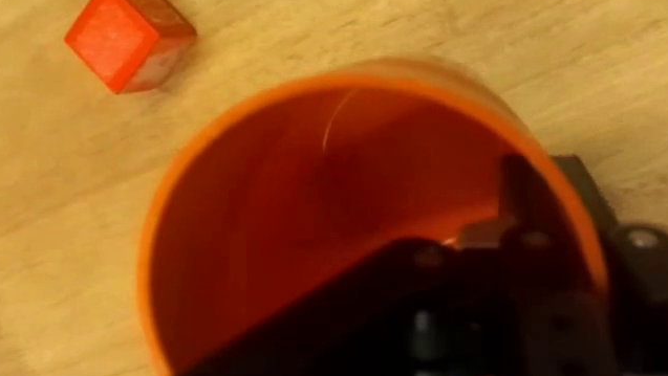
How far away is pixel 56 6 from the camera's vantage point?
37.7cm

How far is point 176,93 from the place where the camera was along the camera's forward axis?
1.185 ft

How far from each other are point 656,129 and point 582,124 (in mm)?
27

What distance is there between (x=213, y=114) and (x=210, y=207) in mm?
201

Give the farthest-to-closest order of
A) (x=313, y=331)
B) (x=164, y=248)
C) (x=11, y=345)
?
(x=11, y=345), (x=164, y=248), (x=313, y=331)

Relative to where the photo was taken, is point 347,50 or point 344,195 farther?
point 347,50

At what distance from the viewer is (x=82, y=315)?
1.362 feet

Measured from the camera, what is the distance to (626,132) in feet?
0.933

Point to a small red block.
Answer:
(120, 36)

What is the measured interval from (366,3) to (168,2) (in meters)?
0.095

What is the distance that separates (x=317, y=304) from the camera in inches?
4.36

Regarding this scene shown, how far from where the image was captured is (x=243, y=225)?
0.177 metres

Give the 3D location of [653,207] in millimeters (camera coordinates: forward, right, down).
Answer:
(287, 122, 8)

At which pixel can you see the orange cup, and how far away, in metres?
[314, 189], 0.199 metres

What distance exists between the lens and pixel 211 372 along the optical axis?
0.098m

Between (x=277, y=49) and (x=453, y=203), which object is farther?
(x=277, y=49)

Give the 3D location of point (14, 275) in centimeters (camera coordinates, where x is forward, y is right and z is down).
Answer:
(42.8, -16.7, 4.5)

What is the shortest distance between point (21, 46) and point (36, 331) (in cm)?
15.1

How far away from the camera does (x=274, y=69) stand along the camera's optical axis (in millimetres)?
339
